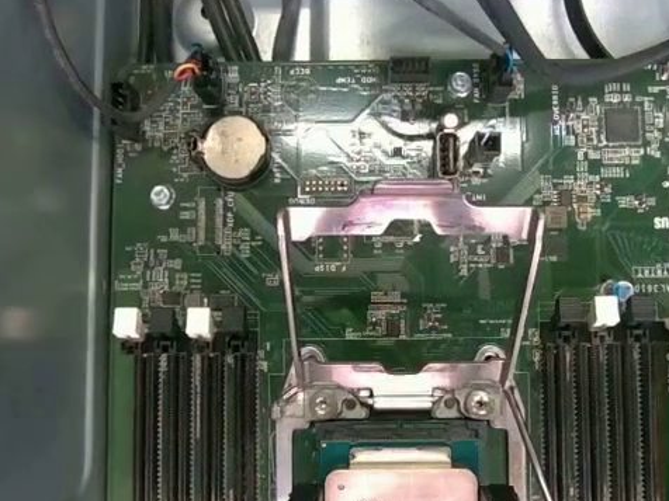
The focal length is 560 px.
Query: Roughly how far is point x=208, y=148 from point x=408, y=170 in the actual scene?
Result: Approx. 0.062 metres
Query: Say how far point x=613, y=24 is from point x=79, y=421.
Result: Approx. 0.216 metres
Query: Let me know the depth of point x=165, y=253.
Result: Approx. 0.178 metres
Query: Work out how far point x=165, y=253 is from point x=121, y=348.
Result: Approx. 0.032 metres
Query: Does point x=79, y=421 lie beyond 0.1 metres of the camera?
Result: Yes
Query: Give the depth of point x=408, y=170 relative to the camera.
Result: Approx. 0.177 metres
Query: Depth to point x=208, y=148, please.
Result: Approx. 0.176 metres
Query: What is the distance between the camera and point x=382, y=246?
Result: Approx. 0.174 metres
